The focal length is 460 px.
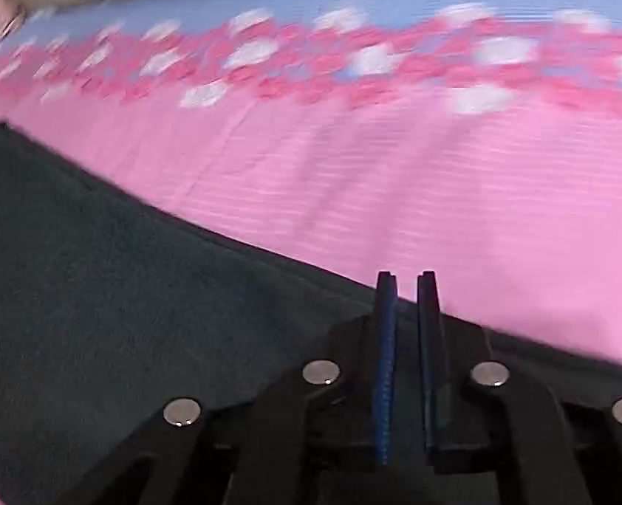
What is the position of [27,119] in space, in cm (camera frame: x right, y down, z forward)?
(-24.3, -9.4, 31.7)

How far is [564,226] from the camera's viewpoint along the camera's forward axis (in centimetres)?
17.0

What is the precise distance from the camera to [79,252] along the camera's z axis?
0.210 metres

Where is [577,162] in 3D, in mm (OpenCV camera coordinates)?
(125, -40, 185)

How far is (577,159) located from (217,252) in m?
0.171

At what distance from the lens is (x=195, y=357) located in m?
0.167

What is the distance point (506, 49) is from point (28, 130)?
1.175 ft

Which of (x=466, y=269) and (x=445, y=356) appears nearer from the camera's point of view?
(x=445, y=356)

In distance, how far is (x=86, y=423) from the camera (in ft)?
0.522

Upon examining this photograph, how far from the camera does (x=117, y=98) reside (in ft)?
0.986

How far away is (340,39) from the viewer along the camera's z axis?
0.933ft

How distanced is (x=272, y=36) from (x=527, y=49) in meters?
0.182

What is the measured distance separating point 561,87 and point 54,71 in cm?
42.7

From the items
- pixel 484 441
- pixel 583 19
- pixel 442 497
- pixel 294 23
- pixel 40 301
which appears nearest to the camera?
pixel 484 441

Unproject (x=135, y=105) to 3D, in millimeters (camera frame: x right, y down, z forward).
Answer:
(-125, -94, 287)

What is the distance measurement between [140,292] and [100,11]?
16.84 inches

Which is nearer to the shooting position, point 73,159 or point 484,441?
point 484,441

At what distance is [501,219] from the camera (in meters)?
0.179

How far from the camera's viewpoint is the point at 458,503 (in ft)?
0.395

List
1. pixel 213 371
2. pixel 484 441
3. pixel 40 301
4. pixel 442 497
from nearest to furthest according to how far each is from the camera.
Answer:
pixel 484 441 → pixel 442 497 → pixel 213 371 → pixel 40 301

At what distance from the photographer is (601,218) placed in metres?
0.167

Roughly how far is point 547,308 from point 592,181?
71 millimetres

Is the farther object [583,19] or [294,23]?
[294,23]
